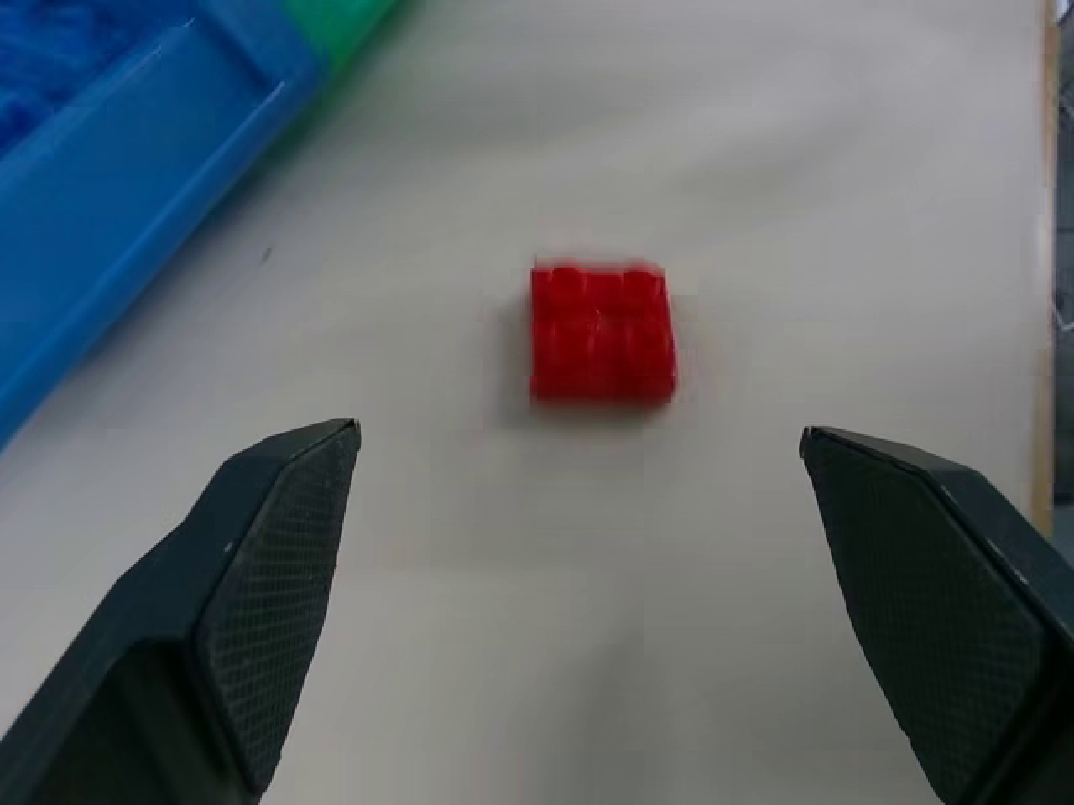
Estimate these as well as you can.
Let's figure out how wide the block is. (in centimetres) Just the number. 3
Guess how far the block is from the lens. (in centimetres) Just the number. 15
